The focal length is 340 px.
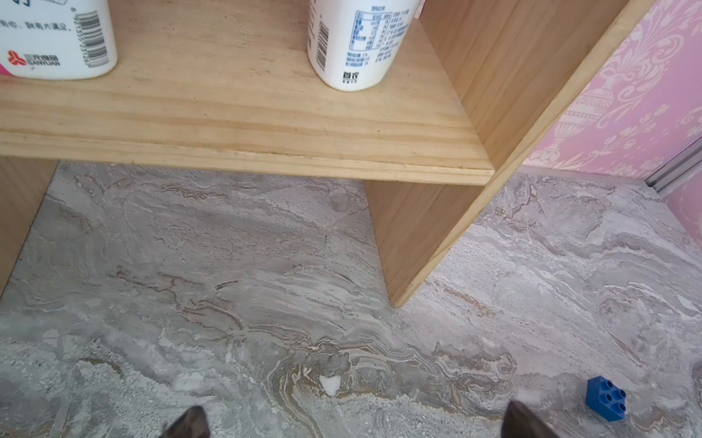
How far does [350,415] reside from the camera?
1.040 feet

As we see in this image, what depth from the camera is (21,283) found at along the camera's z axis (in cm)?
31.7

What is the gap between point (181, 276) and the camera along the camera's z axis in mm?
357

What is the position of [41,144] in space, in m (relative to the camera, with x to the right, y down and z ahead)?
(-0.145, -0.032, 0.161)

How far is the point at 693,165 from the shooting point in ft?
2.24

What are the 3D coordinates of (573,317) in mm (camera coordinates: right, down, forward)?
(306, 128, 452)

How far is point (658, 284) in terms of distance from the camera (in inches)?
21.09

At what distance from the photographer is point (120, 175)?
16.14 inches

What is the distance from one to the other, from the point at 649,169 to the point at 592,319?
18.88 inches

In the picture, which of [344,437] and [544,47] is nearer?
[544,47]

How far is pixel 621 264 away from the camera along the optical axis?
1.773 feet

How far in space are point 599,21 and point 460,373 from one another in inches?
12.74

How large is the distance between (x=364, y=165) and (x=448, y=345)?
0.27 metres

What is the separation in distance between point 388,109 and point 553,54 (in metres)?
0.10

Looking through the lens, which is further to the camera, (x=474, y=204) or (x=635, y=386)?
(x=635, y=386)

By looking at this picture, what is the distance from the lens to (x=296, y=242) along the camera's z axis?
415mm

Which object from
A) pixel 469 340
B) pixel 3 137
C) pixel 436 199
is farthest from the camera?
pixel 469 340

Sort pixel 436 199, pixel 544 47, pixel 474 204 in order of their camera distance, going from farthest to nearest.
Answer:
pixel 436 199, pixel 474 204, pixel 544 47

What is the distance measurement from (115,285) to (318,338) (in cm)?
20.7

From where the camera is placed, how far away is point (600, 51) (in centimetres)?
16.9

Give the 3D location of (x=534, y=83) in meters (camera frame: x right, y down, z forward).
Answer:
(0.110, -0.076, 0.202)

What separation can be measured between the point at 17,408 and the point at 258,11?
0.35 m

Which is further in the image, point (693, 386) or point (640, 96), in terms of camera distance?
point (640, 96)
